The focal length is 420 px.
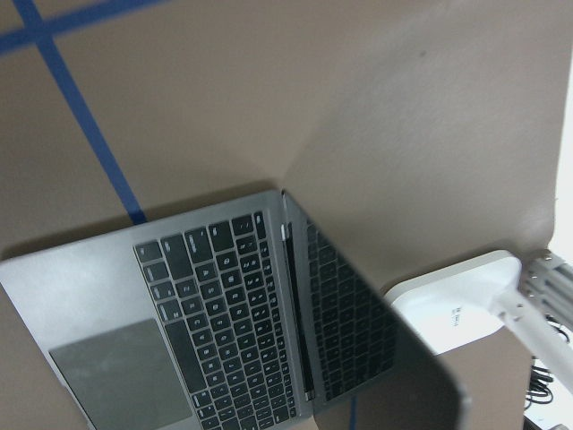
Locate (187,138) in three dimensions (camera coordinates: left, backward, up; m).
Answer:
(0.074, -0.312, 0.059)

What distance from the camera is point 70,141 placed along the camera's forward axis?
0.933 feet

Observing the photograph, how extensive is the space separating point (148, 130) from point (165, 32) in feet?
0.221

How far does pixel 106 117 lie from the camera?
0.942ft

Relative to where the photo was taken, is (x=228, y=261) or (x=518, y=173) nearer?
(x=228, y=261)

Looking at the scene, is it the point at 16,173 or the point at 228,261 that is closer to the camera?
the point at 16,173

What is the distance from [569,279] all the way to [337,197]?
295 millimetres

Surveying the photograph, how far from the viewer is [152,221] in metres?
0.315

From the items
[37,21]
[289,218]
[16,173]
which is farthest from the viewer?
[289,218]

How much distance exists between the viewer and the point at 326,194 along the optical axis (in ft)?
1.203

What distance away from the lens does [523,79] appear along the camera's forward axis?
1.260ft

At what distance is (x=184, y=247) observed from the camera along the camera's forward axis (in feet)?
1.069

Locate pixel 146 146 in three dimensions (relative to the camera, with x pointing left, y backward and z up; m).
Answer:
(0.102, -0.303, 0.051)

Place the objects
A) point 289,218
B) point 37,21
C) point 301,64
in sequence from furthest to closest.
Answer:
1. point 289,218
2. point 301,64
3. point 37,21

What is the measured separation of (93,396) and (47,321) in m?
0.088

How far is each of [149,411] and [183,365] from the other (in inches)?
2.29

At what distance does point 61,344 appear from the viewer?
32.7cm

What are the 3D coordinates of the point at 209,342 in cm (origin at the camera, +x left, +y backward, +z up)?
(6.8, -36.7, -11.1)

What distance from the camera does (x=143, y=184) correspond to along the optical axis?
1.026 ft

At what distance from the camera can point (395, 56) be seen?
342 mm

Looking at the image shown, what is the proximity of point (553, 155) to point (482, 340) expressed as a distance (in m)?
0.250

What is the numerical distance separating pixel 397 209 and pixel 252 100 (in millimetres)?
172
